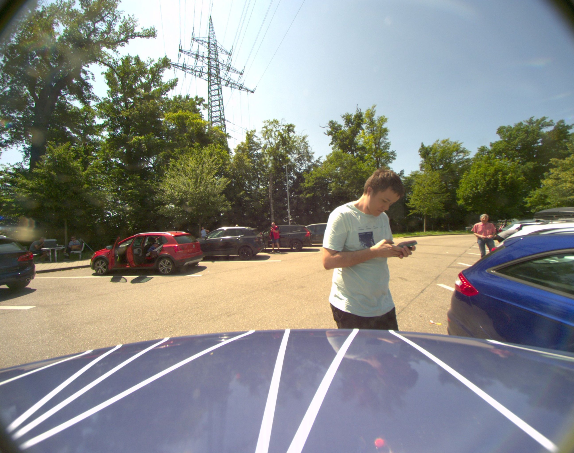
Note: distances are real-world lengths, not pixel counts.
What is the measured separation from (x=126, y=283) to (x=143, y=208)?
661 inches

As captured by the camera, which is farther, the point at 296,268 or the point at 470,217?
the point at 470,217

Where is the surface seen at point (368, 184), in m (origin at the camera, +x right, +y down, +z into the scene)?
(11.15, -6.17, 27.95)

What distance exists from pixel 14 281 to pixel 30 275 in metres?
0.37

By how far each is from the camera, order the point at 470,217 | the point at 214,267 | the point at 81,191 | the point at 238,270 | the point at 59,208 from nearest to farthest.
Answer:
the point at 238,270 < the point at 214,267 < the point at 59,208 < the point at 81,191 < the point at 470,217

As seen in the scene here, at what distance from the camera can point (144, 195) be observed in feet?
69.2

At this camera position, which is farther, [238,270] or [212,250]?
[212,250]

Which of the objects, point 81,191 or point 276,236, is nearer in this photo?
point 276,236

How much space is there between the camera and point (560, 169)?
47.4 feet

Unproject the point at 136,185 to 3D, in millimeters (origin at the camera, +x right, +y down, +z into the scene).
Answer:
(-15578, -4384, 20644)

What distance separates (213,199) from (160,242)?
9855 mm

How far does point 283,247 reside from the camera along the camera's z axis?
12.2 metres

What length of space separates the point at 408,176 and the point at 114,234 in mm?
48759

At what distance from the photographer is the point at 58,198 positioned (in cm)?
1119

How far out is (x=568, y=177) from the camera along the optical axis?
44.5 feet

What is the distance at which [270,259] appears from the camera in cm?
1016

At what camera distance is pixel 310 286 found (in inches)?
48.2

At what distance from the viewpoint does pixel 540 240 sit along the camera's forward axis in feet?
10.7

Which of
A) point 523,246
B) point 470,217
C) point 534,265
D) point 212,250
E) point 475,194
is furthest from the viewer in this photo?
point 470,217

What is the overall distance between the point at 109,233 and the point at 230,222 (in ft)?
35.5

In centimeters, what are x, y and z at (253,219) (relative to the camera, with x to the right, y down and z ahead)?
(-437, -121, 2502)

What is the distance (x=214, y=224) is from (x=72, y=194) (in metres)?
10.9

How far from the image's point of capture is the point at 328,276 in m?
1.18
